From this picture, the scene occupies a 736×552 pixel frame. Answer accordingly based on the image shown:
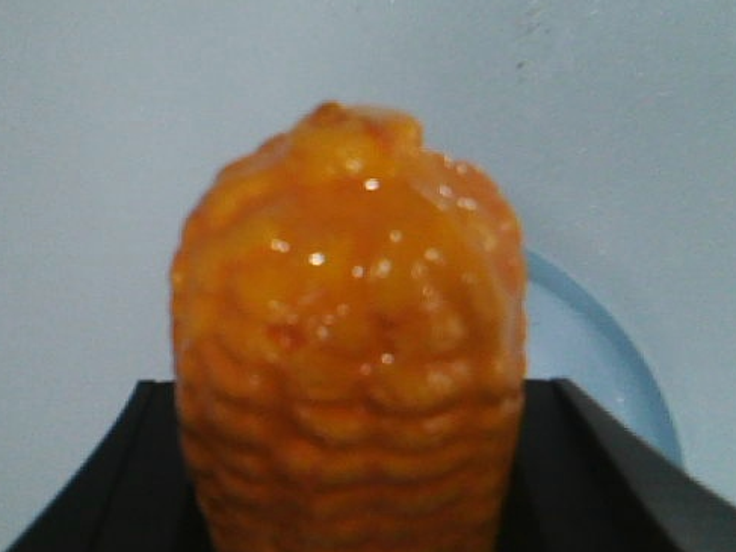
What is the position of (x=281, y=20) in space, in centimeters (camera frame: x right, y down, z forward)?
(-3.6, -10.5, 30.2)

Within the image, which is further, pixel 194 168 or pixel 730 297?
pixel 194 168

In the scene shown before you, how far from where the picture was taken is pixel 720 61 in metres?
0.251

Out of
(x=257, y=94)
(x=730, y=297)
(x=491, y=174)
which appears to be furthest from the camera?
(x=257, y=94)

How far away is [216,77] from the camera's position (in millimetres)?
312

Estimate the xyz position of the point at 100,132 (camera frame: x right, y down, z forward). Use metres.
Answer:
(-0.121, -0.065, 0.332)

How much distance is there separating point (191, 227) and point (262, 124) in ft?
0.749

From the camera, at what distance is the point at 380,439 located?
0.081 metres

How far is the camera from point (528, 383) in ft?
0.368

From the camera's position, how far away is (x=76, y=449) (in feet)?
1.110

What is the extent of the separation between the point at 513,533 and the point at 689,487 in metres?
0.023

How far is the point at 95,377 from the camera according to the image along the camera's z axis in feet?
1.098

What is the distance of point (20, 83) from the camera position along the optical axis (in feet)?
1.135

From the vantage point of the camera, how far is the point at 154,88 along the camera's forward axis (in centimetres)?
32.2

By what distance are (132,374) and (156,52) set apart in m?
0.142

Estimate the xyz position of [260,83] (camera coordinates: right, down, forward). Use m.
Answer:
(-0.045, -0.080, 0.305)

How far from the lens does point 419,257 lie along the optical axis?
79 millimetres

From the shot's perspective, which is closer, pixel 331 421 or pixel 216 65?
pixel 331 421

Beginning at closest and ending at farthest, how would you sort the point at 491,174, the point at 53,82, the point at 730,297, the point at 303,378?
the point at 303,378
the point at 730,297
the point at 491,174
the point at 53,82

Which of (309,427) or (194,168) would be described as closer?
(309,427)

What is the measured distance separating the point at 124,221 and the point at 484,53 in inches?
6.74

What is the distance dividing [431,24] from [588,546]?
0.234 meters
